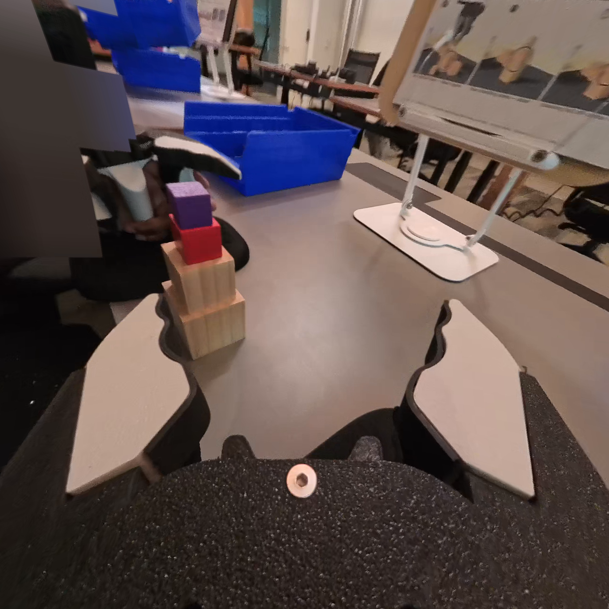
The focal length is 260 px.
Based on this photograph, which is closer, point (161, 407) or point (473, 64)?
point (161, 407)

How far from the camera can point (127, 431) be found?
6.1cm

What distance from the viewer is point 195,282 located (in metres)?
0.177

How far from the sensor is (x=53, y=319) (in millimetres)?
228

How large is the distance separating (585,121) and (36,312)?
559mm

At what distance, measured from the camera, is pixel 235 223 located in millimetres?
394

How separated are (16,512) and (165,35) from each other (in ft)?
3.131

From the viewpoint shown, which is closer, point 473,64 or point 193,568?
point 193,568

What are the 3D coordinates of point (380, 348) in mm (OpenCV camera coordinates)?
(78, 45, 262)

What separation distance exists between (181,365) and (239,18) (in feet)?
19.562

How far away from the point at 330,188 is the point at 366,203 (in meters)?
0.087

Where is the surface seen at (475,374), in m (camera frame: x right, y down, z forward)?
(0.052, 0.021, 0.077)

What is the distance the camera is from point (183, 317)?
189mm

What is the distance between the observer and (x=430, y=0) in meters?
0.336

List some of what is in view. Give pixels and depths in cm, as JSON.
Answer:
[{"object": "red cube", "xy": [199, 242], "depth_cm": 16.6}, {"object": "tabletop", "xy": [329, 296], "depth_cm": 30.8}, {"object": "purple cube", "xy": [191, 206], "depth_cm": 15.2}]

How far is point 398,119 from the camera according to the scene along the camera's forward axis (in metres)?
0.392

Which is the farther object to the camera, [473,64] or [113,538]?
[473,64]

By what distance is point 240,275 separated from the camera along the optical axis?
0.310 m
